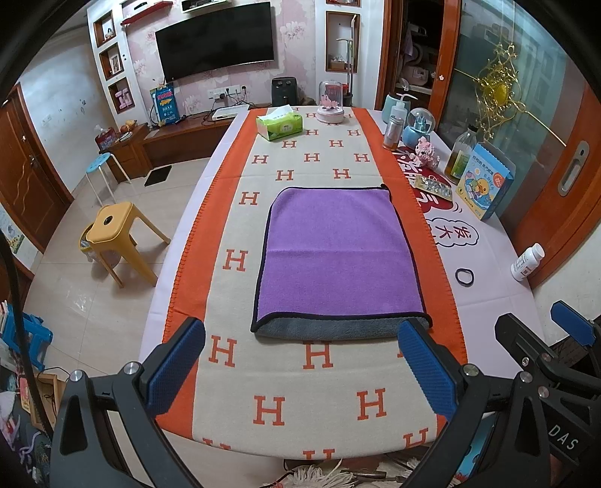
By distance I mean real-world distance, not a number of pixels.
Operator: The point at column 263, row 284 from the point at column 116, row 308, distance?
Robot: Roughly 141.3 centimetres
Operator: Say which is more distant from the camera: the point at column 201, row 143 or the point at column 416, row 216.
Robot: The point at column 201, row 143
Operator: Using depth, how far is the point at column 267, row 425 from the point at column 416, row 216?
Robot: Roughly 51.8 centimetres
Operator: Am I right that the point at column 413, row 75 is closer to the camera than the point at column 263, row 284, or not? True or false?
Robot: False
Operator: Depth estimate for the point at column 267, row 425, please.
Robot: Roughly 26.5 centimetres
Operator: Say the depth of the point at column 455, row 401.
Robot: Roughly 5.3 centimetres
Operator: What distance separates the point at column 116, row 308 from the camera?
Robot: Roughly 115.3 centimetres
